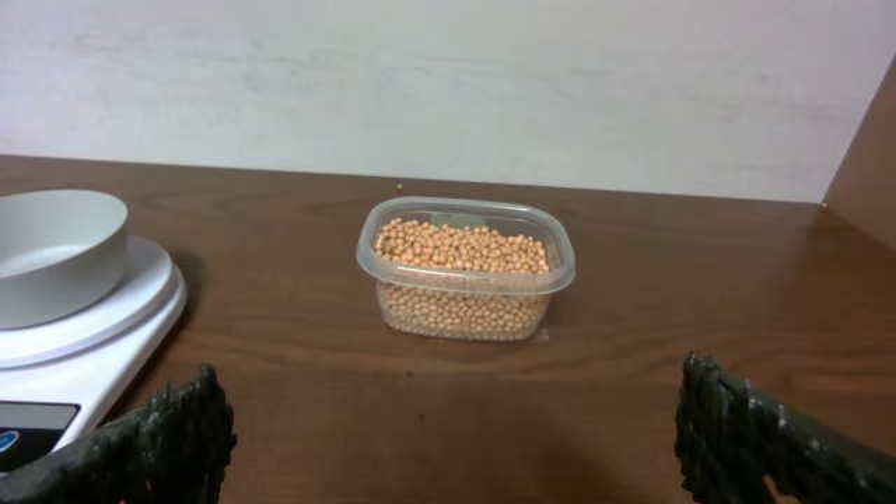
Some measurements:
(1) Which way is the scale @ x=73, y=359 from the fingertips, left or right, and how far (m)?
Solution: 0.232 m to the left.
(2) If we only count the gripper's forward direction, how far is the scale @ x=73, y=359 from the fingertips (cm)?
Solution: 15.4 cm.
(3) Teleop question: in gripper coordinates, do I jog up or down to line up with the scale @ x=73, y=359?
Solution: Down.
